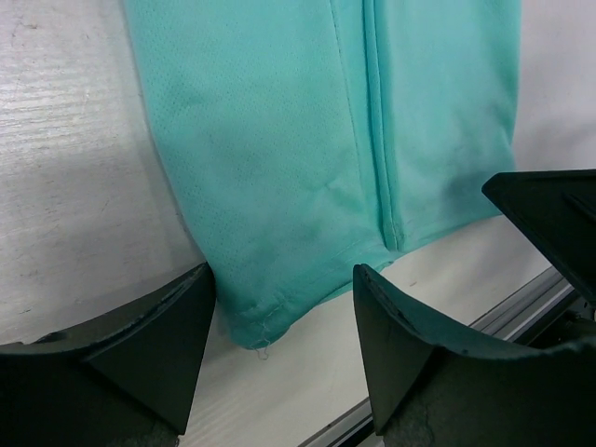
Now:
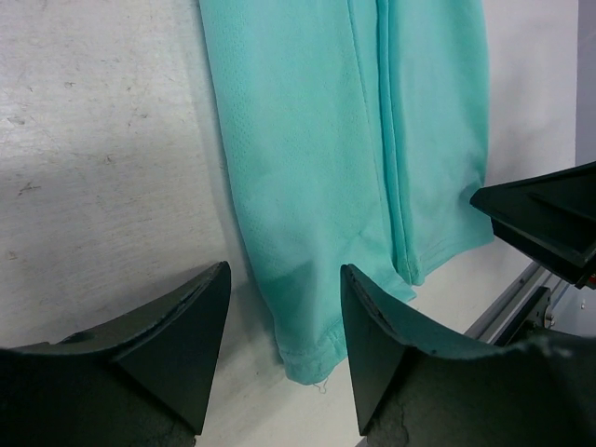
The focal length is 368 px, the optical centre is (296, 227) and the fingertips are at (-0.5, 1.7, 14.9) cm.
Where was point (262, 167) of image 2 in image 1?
[188, 95]
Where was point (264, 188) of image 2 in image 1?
[191, 121]
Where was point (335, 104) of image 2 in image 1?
[296, 29]
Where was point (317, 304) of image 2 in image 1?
[266, 262]
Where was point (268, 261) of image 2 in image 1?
[204, 210]
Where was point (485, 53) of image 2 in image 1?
out of view
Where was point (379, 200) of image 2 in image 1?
[354, 147]
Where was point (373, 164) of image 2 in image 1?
[346, 102]
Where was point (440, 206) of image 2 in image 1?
[445, 162]
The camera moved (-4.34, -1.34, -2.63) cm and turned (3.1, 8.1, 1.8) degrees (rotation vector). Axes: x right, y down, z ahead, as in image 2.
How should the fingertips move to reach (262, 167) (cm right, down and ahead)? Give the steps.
In image 1: (188, 95)
Lens distortion: small
Corrected for the turn = (188, 95) rotated by (-3.1, -8.1, -1.8) degrees = (127, 115)
Shift in x = 127 − 262 = -135 px
Pixels from centre = 127 − 296 = -169 px
Depth = (focal length × move right − pixels from centre × move ahead) / shift = (368 × (-4.34) − (-169) × (-2.63)) / (-135) = (-1597.12 − 444.47) / (-135) = -2041.59 / (-135) = 15.1 cm
Right of the camera = (x − centre x) × depth / focal length = (262 − 296) × 15.1 / 368 = -1.4 cm
Down from the camera = (y − centre y) × depth / focal length = (167 − 227) × 15.1 / 368 = -2.5 cm
Offset = (right, down, depth) − fingertips = (-1.4, -2.5, 15.1) − (-0.5, 1.7, 14.9) = (-0.9, -4.2, 0.2) cm
If I closed now, would that point be between the fingertips? no
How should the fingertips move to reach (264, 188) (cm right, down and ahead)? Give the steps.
In image 1: (191, 121)
Lens distortion: small
Corrected for the turn = (191, 121) rotated by (-3.1, -8.1, -1.8) degrees = (131, 142)
Shift in x = 131 − 264 = -133 px
Pixels from centre = 131 − 296 = -165 px
Depth = (focal length × move right − pixels from centre × move ahead) / shift = (368 × (-4.34) − (-165) × (-2.63)) / (-133) = (-1597.12 − 433.95) / (-133) = -2031.07 / (-133) = 15.3 cm
Right of the camera = (x − centre x) × depth / focal length = (264 − 296) × 15.3 / 368 = -1.3 cm
Down from the camera = (y − centre y) × depth / focal length = (188 − 227) × 15.3 / 368 = -1.6 cm
Offset = (right, down, depth) − fingertips = (-1.3, -1.6, 15.3) − (-0.5, 1.7, 14.9) = (-0.8, -3.3, 0.4) cm
If I closed now, would that point be between the fingertips? no
